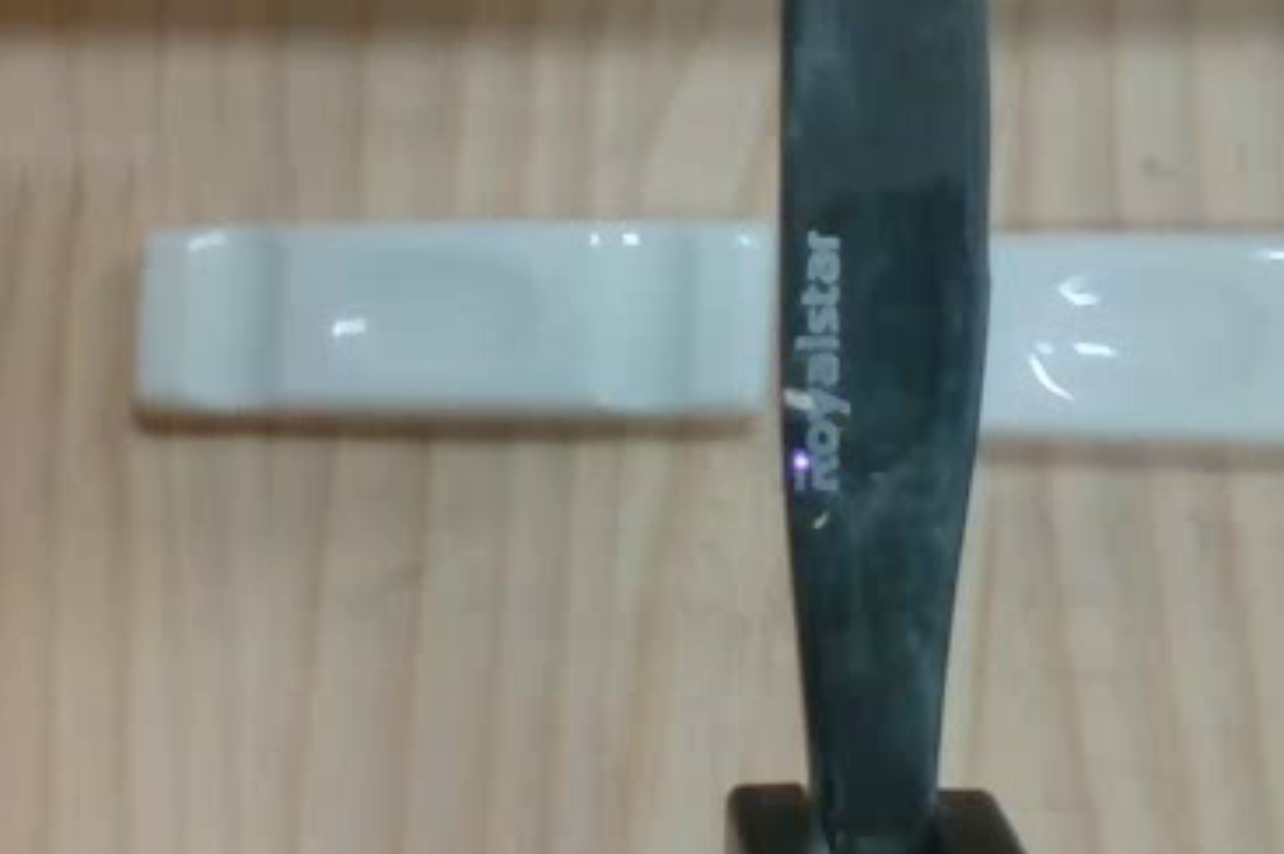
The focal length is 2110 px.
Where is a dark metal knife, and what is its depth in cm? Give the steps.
Position in the image: (883, 71)
Opposite edges: (785, 332), (984, 332)
Apparent size = 984 - 785 = 199 px
Physical size ≈ 1.6 cm
Distance from the camera = focal length * physical size / apparent size = 2110 * 1.6 / 199 = 17.0 cm
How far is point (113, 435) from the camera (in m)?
0.40
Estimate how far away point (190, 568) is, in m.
0.40
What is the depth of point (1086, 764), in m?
0.36
